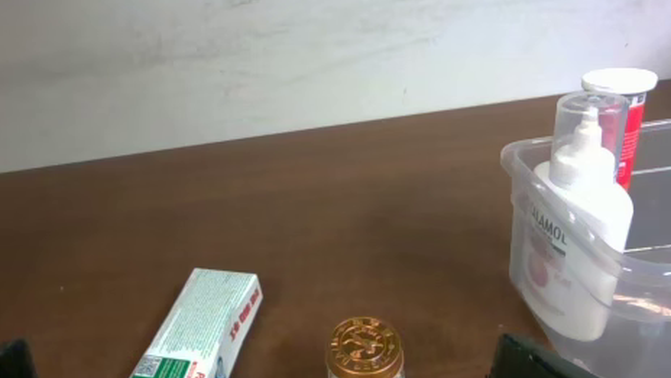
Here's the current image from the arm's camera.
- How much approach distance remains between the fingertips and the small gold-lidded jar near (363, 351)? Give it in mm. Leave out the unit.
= 109
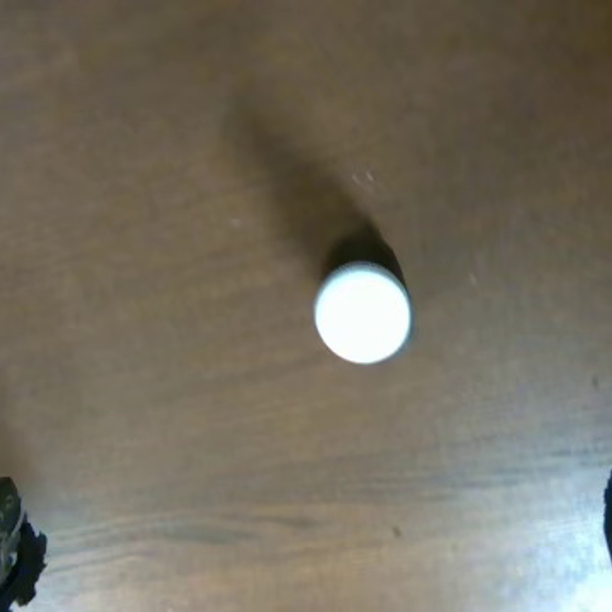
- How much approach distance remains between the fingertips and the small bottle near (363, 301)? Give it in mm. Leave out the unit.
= 84
